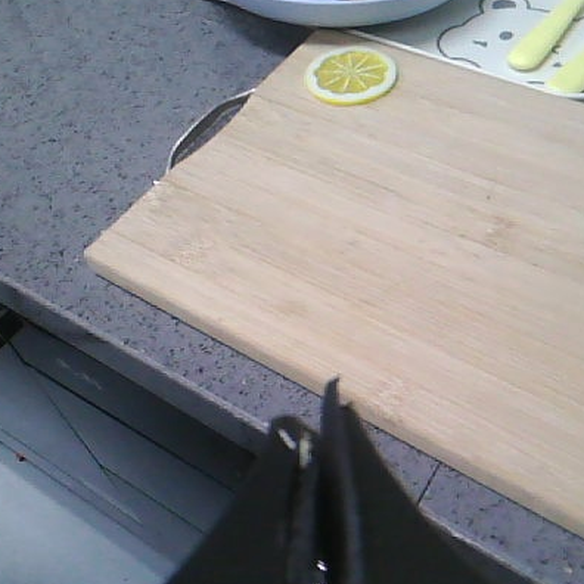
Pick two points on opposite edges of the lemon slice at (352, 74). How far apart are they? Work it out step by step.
Real span ~ 5.8 cm
Opposite edges: (304, 80), (395, 70)
Apparent span = sqrt((395 - 304)**2 + (80 - 70)**2) = 92 px
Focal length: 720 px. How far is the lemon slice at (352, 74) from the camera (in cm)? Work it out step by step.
Distance = focal length * real span / apparent span = 720 * 5.8 / 92 = 45.4 cm
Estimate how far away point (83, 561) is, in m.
1.097
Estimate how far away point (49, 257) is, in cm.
41.4
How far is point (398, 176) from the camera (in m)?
0.409
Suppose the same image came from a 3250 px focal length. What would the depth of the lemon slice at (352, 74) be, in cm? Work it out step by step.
Distance = focal length * real span / apparent span = 3250 * 5.8 / 92 = 204.9 cm
